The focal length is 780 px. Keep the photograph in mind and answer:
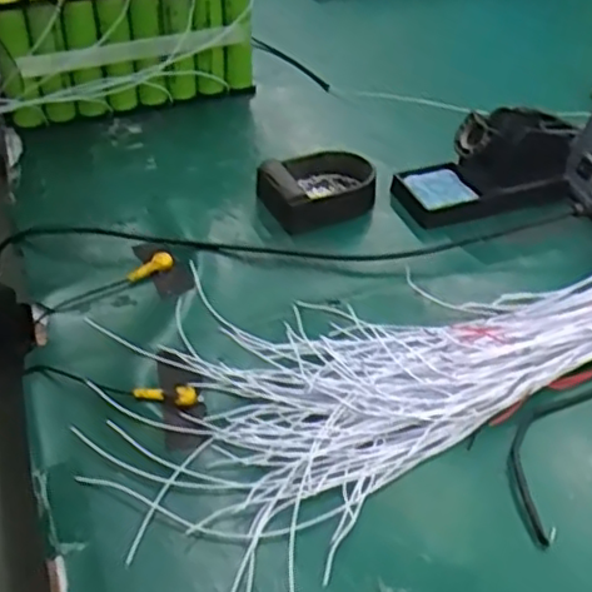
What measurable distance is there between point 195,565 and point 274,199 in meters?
0.345

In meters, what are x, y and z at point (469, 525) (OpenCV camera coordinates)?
(0.103, 0.136, 0.472)

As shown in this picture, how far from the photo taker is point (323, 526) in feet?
1.531

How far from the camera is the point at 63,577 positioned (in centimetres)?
44.1

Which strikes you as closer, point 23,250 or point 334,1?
point 23,250

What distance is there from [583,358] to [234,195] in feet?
1.181

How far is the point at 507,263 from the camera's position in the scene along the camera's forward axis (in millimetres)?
652

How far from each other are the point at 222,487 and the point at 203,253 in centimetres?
23.8

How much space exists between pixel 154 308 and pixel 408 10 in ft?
2.337

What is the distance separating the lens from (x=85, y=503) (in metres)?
0.475

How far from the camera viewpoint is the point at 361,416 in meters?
0.513

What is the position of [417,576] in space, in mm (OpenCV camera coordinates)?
(68, 158, 447)

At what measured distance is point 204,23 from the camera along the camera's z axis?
2.697ft

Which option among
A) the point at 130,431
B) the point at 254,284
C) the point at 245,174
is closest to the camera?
the point at 130,431

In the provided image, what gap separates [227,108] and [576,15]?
674 mm

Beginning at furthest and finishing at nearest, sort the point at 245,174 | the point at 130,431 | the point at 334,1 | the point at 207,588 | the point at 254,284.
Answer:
the point at 334,1, the point at 245,174, the point at 254,284, the point at 130,431, the point at 207,588

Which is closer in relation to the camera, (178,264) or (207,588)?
(207,588)

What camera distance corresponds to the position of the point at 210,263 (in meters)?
0.660

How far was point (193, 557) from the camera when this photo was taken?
0.451m

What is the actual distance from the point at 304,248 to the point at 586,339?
0.252 m

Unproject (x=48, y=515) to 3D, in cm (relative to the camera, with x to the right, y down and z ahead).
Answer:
(-14.9, 13.1, 46.8)

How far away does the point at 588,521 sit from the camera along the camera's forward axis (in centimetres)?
47.7

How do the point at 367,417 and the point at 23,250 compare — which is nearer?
the point at 367,417
